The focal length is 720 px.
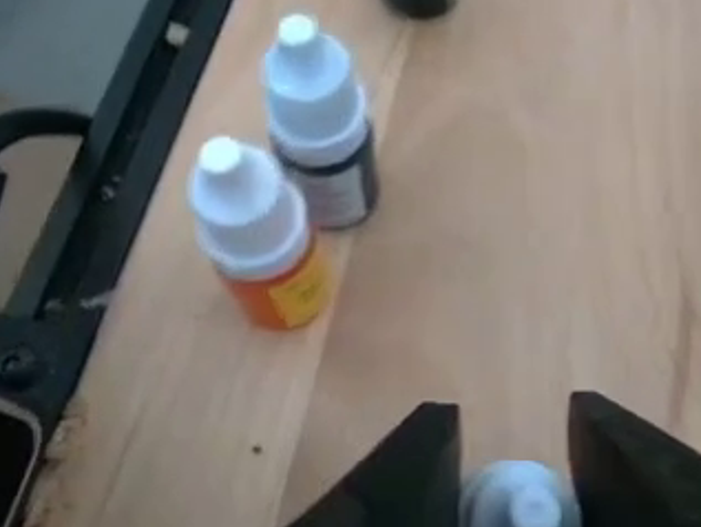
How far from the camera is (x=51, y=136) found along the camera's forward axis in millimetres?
159

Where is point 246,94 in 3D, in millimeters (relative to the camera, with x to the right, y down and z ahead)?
(-22, -37, 164)

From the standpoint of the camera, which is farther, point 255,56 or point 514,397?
point 255,56

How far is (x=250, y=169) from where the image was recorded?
4.13 inches

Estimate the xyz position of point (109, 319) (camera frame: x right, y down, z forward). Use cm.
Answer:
(-4.6, 1.1, 14.6)

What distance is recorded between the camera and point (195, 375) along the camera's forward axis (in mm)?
139

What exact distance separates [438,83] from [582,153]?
0.036 metres

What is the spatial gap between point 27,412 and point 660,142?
0.132 m

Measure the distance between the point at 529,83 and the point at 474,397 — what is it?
0.239 feet

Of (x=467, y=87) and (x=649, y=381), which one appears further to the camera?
(x=467, y=87)

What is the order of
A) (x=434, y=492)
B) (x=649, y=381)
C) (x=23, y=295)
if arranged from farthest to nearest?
(x=23, y=295) > (x=649, y=381) > (x=434, y=492)

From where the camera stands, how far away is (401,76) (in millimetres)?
163

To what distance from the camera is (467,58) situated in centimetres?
16.4

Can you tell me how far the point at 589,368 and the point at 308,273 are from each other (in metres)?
0.055

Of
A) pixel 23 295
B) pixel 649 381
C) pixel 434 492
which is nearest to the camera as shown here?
pixel 434 492

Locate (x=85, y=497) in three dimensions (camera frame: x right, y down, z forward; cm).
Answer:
(-4.6, 4.1, 13.2)

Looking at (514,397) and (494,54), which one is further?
(494,54)

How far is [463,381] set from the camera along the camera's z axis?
13.3cm

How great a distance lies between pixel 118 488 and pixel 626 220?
0.110 meters

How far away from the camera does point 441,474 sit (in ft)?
0.259

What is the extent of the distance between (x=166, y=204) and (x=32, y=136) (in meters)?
0.028

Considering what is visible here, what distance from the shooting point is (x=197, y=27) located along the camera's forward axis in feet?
0.579

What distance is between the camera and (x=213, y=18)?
17.7 centimetres
